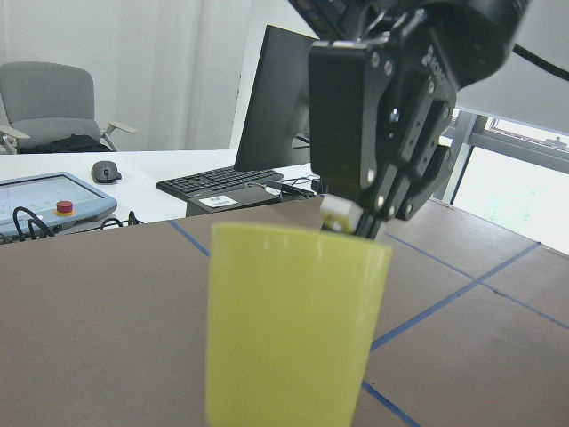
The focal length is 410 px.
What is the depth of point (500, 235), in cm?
99.3
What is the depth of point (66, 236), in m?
0.598
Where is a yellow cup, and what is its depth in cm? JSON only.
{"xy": [295, 293], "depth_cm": 15.0}
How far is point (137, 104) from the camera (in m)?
2.398
